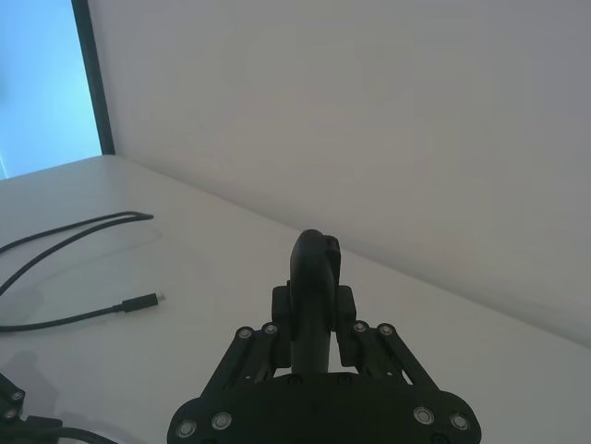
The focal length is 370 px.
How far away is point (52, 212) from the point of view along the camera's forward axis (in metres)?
0.432

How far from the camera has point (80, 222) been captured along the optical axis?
1.326 ft

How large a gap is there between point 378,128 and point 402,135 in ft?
0.080

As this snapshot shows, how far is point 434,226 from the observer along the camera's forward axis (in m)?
0.342

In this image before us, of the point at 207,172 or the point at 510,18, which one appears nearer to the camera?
the point at 510,18

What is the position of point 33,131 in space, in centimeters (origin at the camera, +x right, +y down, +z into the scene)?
(-63.2, -22.0, 87.6)

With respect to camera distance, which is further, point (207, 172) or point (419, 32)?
point (207, 172)

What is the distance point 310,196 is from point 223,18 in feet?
0.745

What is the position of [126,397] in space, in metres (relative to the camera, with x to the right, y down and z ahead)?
(-0.105, 0.110, 0.227)

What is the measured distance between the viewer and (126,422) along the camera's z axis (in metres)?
0.214

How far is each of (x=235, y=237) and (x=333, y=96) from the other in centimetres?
17.0

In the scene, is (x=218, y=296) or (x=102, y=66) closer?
(x=218, y=296)

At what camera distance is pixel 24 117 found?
890 millimetres

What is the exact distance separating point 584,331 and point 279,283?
0.248 metres

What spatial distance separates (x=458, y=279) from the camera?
0.337 meters

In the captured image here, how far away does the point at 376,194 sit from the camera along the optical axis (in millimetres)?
370

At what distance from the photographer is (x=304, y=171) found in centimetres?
41.8
